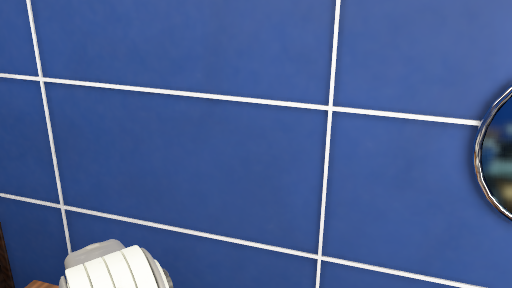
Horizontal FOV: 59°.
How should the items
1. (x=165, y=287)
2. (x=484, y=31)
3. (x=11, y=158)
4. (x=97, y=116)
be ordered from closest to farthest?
(x=165, y=287), (x=484, y=31), (x=97, y=116), (x=11, y=158)

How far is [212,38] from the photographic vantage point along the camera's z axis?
4.331ft

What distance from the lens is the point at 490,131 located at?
3.783 feet

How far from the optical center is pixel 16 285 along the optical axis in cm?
201.3

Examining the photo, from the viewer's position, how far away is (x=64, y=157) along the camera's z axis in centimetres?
166.1

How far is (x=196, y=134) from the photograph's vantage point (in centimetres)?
145.0

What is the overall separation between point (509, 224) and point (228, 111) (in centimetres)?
85.1

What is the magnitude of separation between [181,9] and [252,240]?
30.41 inches

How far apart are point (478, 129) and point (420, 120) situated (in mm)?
142

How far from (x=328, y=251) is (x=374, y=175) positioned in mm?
307

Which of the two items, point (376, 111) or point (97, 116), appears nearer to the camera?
point (376, 111)

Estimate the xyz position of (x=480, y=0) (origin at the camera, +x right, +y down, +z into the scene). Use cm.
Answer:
(53.2, -34.0, 107.5)

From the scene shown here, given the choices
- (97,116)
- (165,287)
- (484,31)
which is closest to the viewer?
(165,287)

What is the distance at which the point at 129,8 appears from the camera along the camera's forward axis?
137.0 centimetres

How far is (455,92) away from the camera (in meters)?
1.163

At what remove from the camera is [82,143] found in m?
1.611

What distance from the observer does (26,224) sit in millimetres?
1852

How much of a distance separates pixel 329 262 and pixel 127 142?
0.783 metres

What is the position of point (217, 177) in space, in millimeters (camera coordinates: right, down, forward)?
(-126, 109, 1481)

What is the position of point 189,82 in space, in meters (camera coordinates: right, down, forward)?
(-0.204, -0.189, 1.393)

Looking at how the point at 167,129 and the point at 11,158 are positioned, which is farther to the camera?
the point at 11,158

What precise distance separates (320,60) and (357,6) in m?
0.169

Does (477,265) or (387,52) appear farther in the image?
(477,265)
